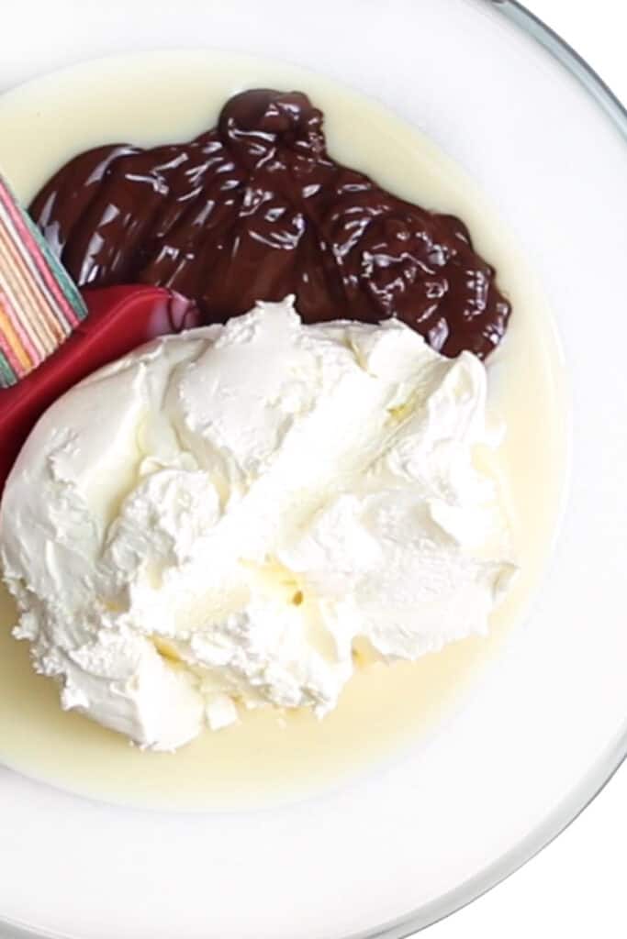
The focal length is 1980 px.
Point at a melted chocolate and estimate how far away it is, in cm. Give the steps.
Location: (271, 229)
Edge pixels: (52, 181), (508, 304)
Size in the image = √((508 − 52)² + (304 − 181)²) = 472 px
Actual size ≈ 12.0 cm
Depth = focal length × actual size / size in the image = 1980 × 12.0 / 472 = 50.3 cm
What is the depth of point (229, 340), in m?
0.474
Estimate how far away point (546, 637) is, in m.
0.539
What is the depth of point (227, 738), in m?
0.520
